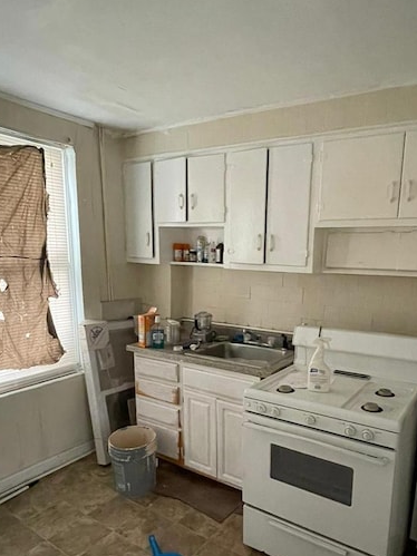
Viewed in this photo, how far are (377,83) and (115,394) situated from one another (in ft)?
9.28

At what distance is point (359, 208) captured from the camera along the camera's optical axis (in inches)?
87.9

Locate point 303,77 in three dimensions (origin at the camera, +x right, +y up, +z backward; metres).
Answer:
(0.53, 1.05, -2.17)

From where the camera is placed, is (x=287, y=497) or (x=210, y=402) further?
(x=210, y=402)

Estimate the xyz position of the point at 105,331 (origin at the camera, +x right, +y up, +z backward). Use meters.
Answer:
(-0.80, -0.46, -3.10)

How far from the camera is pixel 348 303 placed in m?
2.55

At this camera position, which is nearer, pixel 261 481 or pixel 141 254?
pixel 261 481

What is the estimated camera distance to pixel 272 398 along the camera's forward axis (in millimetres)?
1870

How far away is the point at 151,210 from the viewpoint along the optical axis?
3274mm

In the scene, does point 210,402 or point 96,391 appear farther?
point 96,391

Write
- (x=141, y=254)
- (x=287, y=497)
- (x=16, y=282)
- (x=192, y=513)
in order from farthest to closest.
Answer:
(x=141, y=254)
(x=16, y=282)
(x=192, y=513)
(x=287, y=497)

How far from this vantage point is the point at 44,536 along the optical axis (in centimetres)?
217

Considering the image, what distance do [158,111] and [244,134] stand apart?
2.03 ft

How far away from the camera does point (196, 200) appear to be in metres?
2.97

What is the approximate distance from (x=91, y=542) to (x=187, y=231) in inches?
93.8

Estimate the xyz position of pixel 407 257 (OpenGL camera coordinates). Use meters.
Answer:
(1.23, 0.11, -2.25)

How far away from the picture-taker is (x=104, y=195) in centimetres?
332

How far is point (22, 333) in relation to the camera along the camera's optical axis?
2.80 meters

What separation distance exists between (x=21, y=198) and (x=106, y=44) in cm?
126

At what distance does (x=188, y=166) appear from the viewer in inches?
119

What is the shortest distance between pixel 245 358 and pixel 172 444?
864 mm

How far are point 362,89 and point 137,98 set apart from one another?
1369 mm

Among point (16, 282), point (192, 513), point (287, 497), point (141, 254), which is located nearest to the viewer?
point (287, 497)
